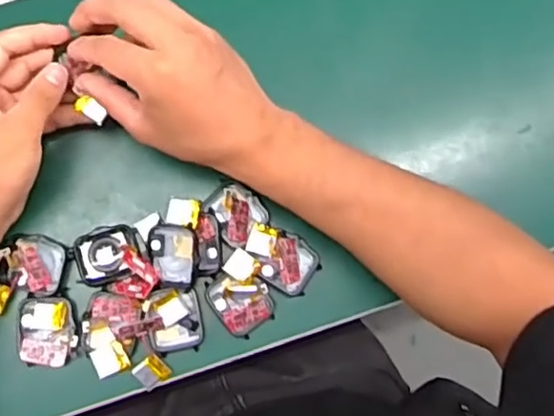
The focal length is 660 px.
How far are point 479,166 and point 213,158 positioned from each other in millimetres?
208

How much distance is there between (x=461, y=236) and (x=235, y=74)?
17.2 cm

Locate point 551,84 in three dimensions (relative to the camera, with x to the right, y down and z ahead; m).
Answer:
(0.210, -0.095, 0.513)

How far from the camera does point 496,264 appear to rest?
0.412 metres

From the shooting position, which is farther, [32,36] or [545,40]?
[545,40]

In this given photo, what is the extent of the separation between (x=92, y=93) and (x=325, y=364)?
1.185ft

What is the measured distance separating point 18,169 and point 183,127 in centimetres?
10.3

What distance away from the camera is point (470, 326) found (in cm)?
42.2

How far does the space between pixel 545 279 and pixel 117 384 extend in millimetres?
286

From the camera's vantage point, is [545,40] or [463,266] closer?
[463,266]

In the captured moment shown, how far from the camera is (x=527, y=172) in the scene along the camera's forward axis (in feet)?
1.658

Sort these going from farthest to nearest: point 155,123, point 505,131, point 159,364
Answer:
point 505,131 > point 159,364 > point 155,123

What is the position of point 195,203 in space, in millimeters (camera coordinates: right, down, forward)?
(-56, -3, 450)

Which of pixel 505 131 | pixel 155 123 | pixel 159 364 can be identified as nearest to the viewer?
pixel 155 123

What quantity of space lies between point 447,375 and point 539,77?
0.322 meters

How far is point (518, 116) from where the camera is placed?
1.664 ft

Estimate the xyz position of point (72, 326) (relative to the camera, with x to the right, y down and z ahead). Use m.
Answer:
(-0.138, 0.080, 0.441)

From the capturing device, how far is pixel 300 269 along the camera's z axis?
1.539 feet

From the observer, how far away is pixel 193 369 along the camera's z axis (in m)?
0.453

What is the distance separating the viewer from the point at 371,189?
0.411 meters

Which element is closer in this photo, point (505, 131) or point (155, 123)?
point (155, 123)

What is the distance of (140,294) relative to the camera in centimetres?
44.2

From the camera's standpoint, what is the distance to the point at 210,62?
15.12 inches
